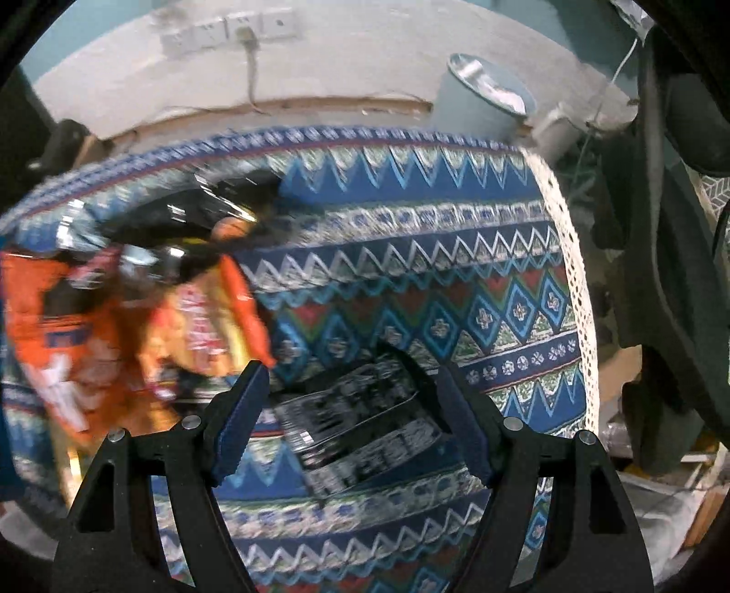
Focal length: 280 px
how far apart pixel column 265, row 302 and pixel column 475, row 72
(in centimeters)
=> Just about 62.1 cm.
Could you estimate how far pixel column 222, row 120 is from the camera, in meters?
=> Pixel column 222, row 120 sits about 0.641 m away.
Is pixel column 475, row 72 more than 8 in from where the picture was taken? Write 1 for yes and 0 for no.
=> 1
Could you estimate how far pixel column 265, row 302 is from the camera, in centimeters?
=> Around 18.6 cm.
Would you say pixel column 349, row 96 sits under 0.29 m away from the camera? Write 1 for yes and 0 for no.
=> 0
